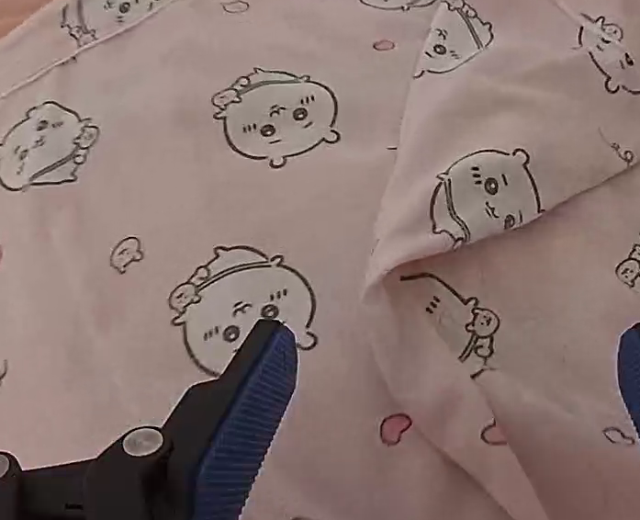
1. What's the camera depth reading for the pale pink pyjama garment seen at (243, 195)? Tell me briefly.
Roughly 17.7 cm from the viewpoint.
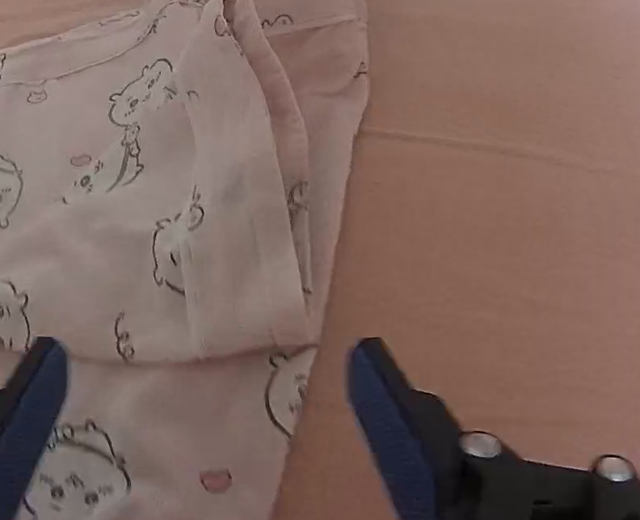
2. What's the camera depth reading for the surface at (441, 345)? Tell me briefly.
Roughly 15.8 cm from the viewpoint.
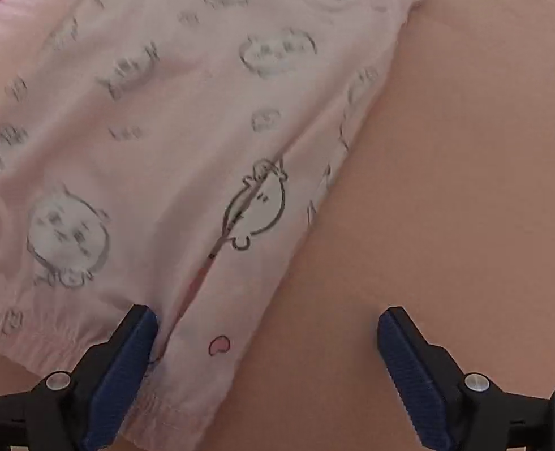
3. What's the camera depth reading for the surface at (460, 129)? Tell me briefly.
Roughly 15.8 cm from the viewpoint.
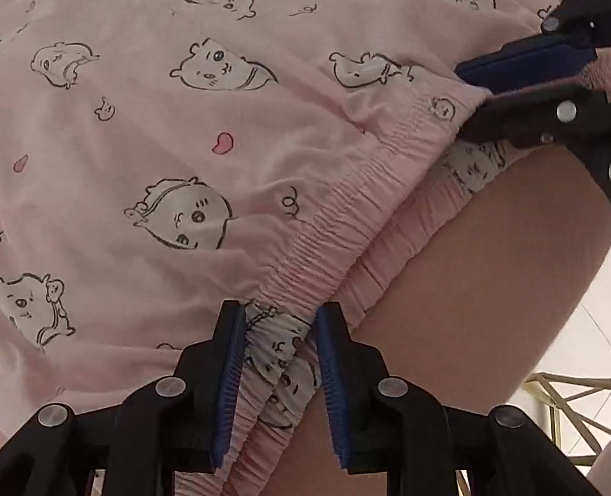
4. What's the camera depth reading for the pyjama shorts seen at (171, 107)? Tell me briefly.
Roughly 14.0 cm from the viewpoint.
